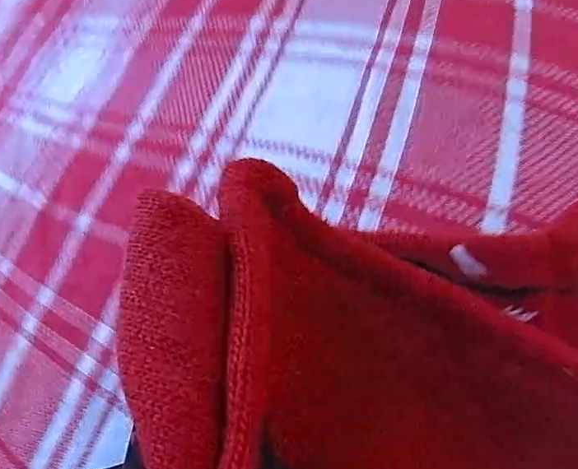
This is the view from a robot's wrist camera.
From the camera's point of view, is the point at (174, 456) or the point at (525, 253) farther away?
The point at (525, 253).
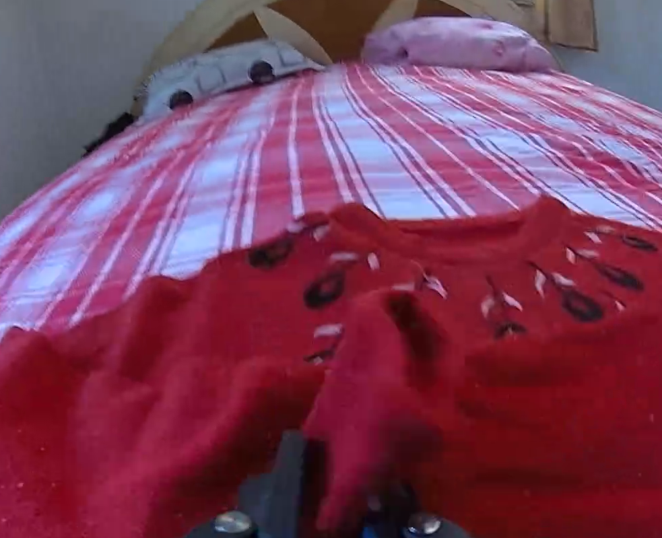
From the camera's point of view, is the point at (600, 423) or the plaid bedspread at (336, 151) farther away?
The plaid bedspread at (336, 151).
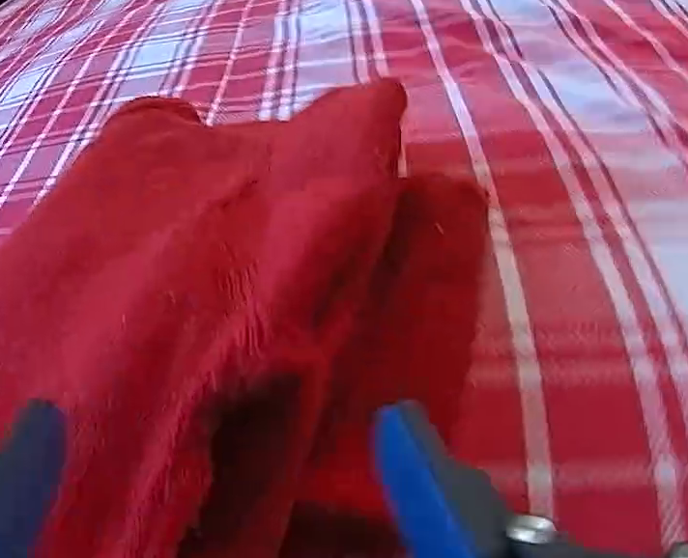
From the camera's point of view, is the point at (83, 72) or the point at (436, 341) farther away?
The point at (83, 72).
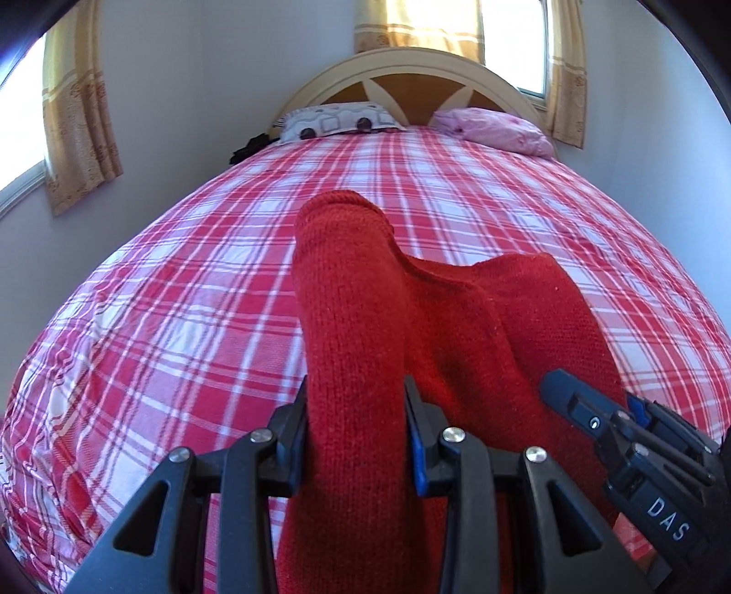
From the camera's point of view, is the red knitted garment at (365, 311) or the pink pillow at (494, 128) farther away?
The pink pillow.
